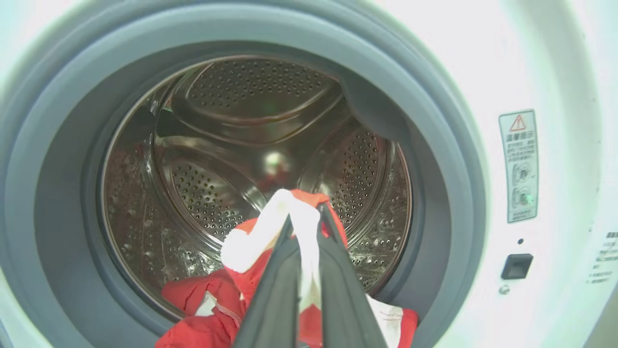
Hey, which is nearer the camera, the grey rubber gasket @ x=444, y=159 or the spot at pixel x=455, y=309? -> Pretty sure it's the grey rubber gasket @ x=444, y=159.
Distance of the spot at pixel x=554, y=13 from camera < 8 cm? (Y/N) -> N
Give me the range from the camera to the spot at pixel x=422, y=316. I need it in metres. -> Around 0.190 m.
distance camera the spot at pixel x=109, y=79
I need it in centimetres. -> It's about 13.3 cm away.
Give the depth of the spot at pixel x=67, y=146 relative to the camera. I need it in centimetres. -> Depth: 15.4 cm.
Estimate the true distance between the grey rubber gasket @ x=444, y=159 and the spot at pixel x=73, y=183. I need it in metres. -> About 0.270 m, straight-line.
